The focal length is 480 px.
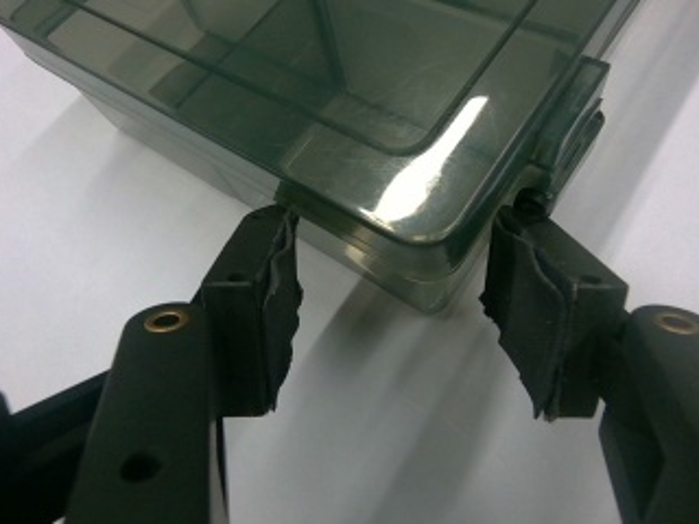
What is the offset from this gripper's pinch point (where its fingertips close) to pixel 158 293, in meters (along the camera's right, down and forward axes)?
(-0.060, 0.013, 0.024)

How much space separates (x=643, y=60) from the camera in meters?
0.133

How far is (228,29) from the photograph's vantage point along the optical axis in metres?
0.101

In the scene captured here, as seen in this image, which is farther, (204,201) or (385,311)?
(204,201)

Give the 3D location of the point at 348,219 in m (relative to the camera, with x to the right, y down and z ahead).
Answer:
(0.000, -0.007, 0.079)

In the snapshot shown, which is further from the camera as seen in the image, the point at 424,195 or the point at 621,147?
the point at 621,147

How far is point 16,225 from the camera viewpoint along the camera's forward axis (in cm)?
15.3

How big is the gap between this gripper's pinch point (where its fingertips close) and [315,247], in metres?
0.022

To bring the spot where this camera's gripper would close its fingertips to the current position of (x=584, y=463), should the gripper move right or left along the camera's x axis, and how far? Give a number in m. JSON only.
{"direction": "right", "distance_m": 0.041}

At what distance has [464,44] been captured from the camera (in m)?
0.086

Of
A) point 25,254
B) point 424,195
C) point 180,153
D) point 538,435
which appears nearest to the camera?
point 424,195

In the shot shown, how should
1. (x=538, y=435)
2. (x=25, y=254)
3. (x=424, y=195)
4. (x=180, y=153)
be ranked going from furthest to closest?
(x=25, y=254) → (x=180, y=153) → (x=538, y=435) → (x=424, y=195)

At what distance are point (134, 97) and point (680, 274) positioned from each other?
0.418 feet

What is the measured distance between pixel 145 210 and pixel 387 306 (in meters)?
0.081

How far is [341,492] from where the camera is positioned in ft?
0.337

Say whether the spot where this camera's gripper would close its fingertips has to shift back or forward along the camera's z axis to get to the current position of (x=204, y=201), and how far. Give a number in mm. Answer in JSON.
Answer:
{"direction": "forward", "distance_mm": 35}

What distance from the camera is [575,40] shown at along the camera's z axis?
0.266 feet

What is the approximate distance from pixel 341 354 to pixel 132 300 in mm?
63

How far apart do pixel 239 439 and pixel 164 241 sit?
6.2cm

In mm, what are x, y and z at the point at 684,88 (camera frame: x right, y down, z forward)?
(93, -48, 127)

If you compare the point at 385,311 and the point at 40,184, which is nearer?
the point at 385,311

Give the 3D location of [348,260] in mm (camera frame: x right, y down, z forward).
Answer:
(0, 0, 113)

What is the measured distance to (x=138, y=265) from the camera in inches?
5.42

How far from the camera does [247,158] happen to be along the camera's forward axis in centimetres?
8.7

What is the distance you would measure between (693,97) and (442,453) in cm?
11.6

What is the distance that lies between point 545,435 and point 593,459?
0.033 feet

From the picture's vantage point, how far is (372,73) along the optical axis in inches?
3.49
